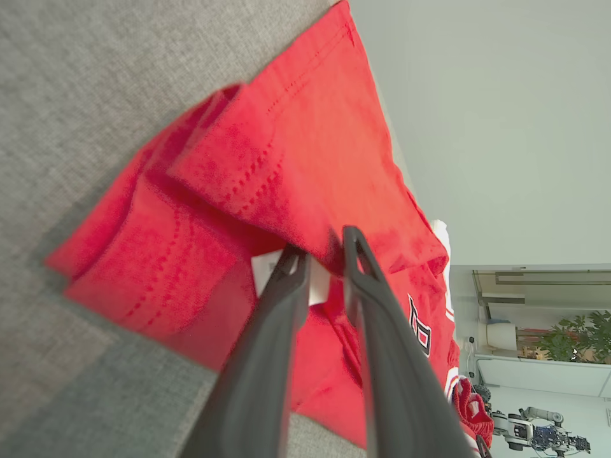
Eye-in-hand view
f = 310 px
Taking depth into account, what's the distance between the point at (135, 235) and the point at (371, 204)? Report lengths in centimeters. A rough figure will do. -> Just about 15 centimeters.
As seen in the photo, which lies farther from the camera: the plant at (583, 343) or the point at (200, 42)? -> It's the plant at (583, 343).
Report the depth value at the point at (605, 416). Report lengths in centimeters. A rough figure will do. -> Depth: 248 centimeters.
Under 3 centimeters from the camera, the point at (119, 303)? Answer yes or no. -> No.
